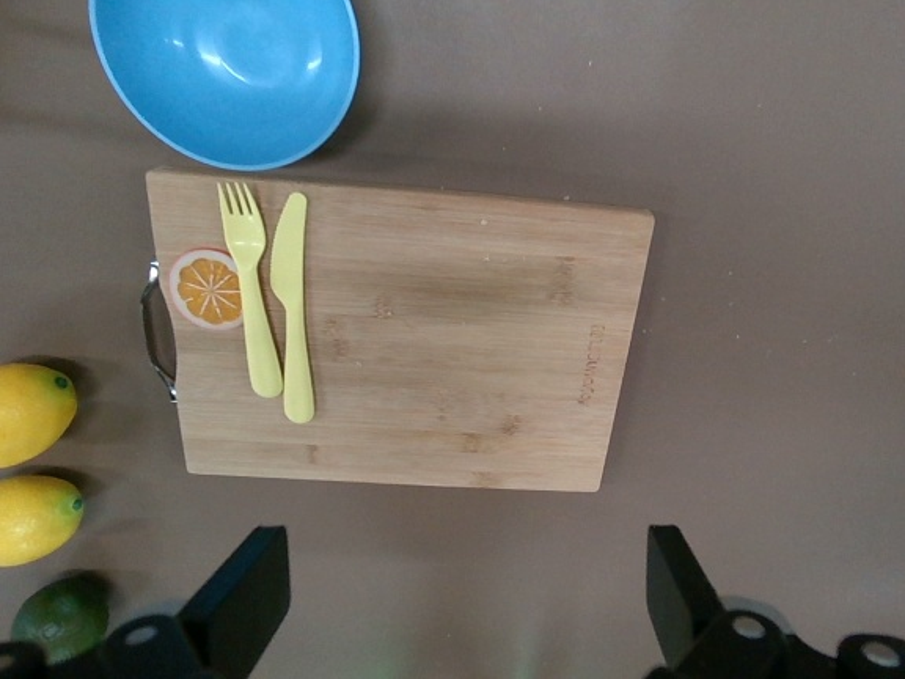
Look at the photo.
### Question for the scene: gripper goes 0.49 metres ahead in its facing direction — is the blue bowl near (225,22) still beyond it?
No.

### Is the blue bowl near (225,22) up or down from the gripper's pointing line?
up

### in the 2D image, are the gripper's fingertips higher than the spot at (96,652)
Yes.

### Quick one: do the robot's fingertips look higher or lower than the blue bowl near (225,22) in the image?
Lower.

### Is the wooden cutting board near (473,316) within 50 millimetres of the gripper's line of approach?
Yes.

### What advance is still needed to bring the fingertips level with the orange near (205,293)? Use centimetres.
24.7

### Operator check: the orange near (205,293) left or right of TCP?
left

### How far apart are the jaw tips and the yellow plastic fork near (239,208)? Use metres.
0.301

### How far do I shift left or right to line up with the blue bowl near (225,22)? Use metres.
0.151 to the left

